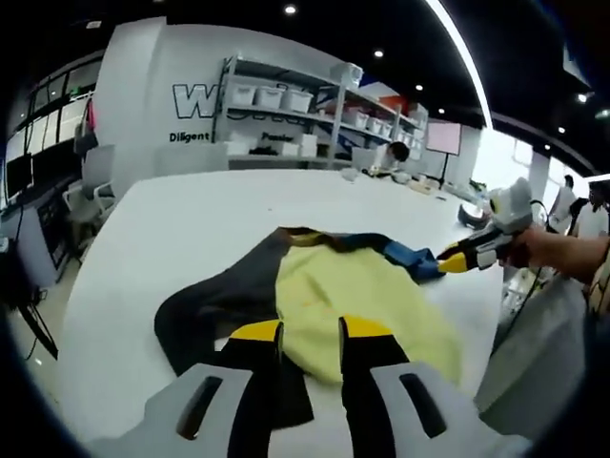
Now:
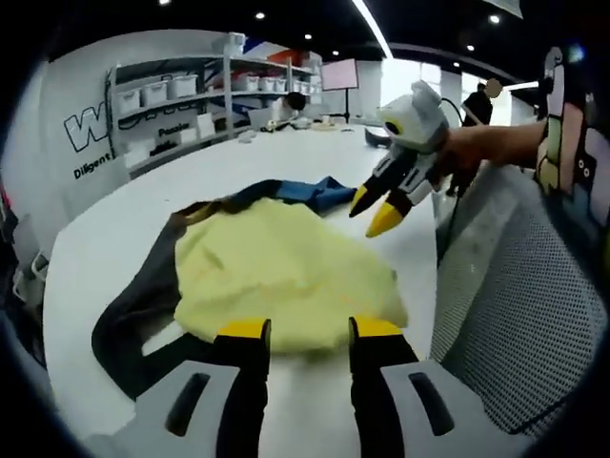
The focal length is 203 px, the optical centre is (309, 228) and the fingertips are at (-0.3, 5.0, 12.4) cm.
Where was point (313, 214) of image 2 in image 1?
[411, 280]
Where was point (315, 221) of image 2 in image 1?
[413, 289]
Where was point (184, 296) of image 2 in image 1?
[281, 316]
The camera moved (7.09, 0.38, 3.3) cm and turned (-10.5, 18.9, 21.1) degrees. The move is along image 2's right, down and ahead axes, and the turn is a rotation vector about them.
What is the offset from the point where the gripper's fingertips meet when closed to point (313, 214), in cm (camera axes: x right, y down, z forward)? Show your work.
Same point in image 1: (411, 280)
Lens distortion: too large to triangulate
Depth ≈ 31.0 cm
Right of the camera = (x - centre x) * depth / focal length = (313 - 309) * 31.0 / 203 = 0.6 cm
Down from the camera = (y - centre y) * depth / focal length = (214 - 228) * 31.0 / 203 = -2.1 cm
Offset = (right, down, depth) - fingertips = (0.6, -2.1, 31.0) - (-0.3, 5.0, 12.4) = (0.9, -7.1, 18.6) cm
Between the fingers? no
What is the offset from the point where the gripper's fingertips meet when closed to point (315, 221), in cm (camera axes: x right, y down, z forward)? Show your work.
Same point in image 1: (413, 289)
Lens distortion: too large to triangulate
Depth ≈ 29.4 cm
Right of the camera = (x - centre x) * depth / focal length = (315 - 309) * 29.4 / 203 = 0.9 cm
Down from the camera = (y - centre y) * depth / focal length = (221 - 228) * 29.4 / 203 = -1.0 cm
Offset = (right, down, depth) - fingertips = (0.9, -1.0, 29.4) - (-0.3, 5.0, 12.4) = (1.2, -6.0, 17.0) cm
Between the fingers? no
